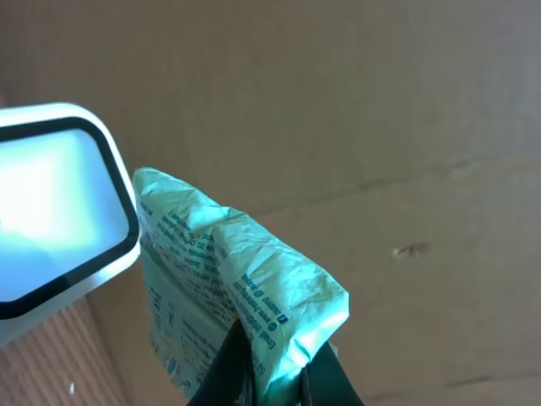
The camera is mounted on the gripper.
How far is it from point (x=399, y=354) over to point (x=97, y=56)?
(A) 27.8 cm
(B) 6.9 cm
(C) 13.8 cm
(A) 27.8 cm
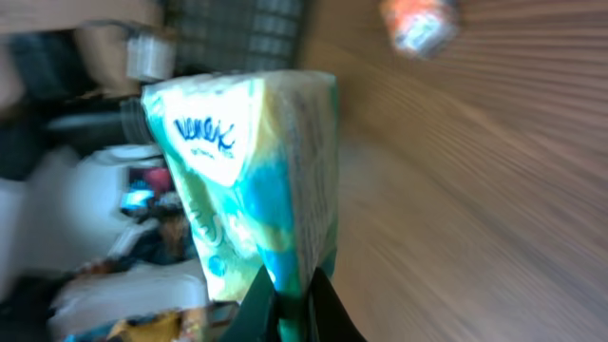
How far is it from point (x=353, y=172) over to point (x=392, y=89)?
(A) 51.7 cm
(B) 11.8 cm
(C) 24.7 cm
(B) 11.8 cm
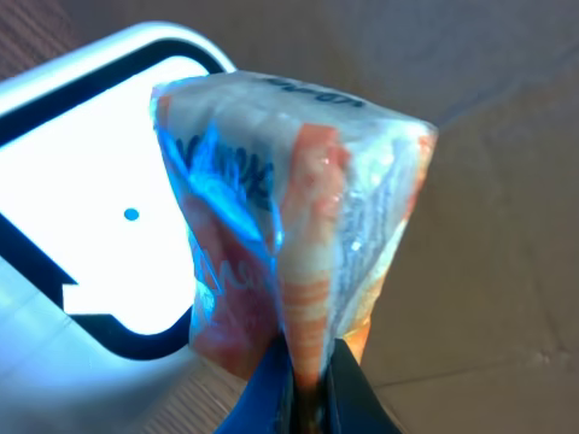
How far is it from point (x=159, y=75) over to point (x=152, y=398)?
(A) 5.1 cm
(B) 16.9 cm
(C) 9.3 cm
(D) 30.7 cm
(C) 9.3 cm
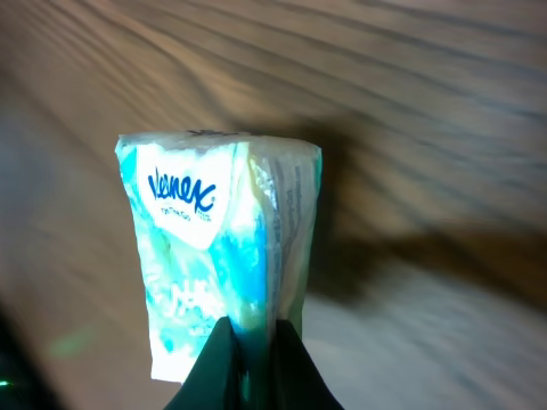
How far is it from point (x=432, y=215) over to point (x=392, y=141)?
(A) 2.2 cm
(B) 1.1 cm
(A) 2.2 cm
